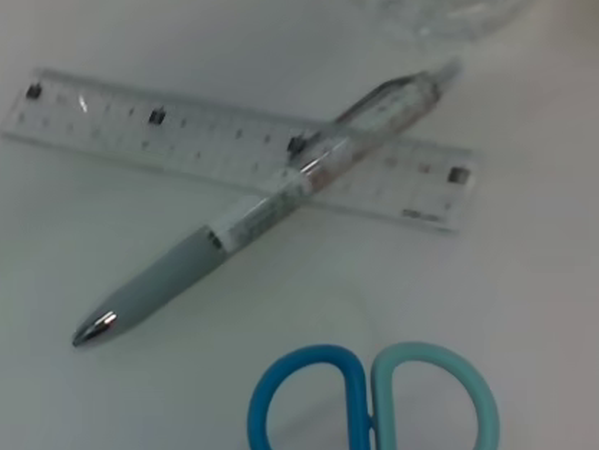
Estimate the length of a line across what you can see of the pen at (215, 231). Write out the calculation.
True size ≈ 14.4 cm
Opposite edges: (73, 337), (435, 70)
Size in pixels = √((435 - 73)² + (337 - 70)²) = 450 px
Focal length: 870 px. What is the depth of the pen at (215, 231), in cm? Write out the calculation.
Depth = focal length · true size / size in pixels = 870 · 14.4 / 450 = 27.8 cm
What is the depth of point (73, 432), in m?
0.269
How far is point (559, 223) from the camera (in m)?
0.258
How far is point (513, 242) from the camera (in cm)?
26.0
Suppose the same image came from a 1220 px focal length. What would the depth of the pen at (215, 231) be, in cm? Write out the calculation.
Depth = focal length · true size / size in pixels = 1220 · 14.4 / 450 = 39.0 cm
